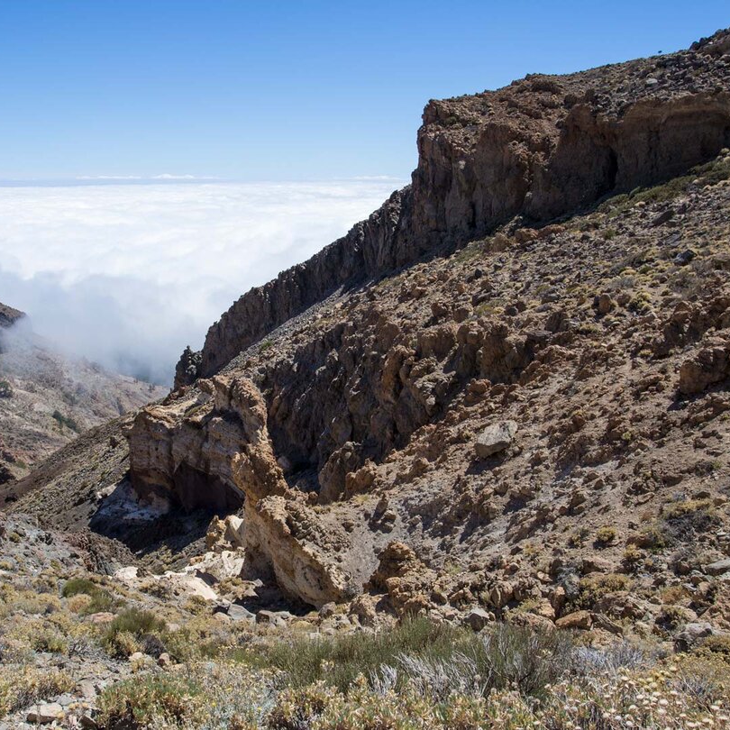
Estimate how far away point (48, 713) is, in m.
5.832
